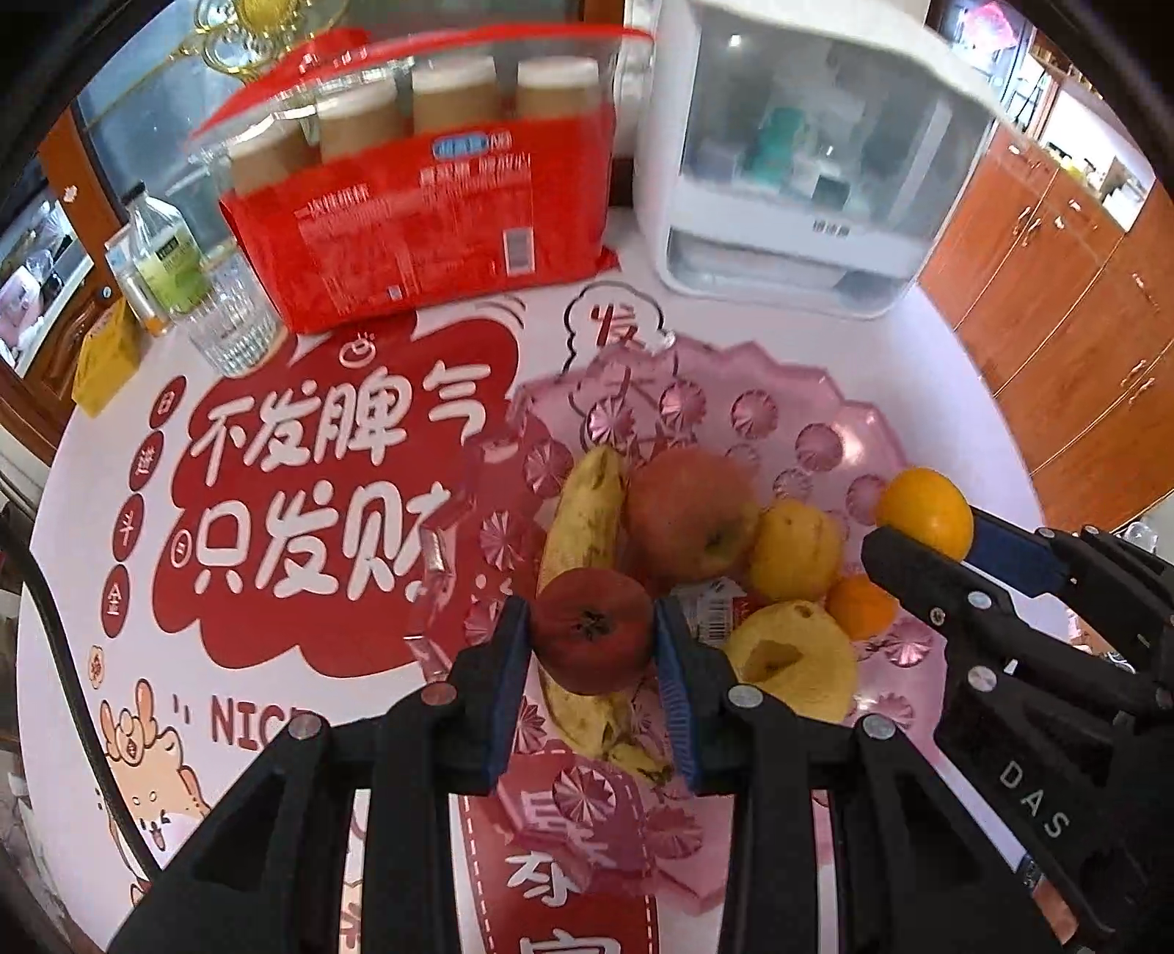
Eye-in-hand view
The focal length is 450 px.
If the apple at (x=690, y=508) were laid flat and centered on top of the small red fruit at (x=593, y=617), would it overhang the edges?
yes

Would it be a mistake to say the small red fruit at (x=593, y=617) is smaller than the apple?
no

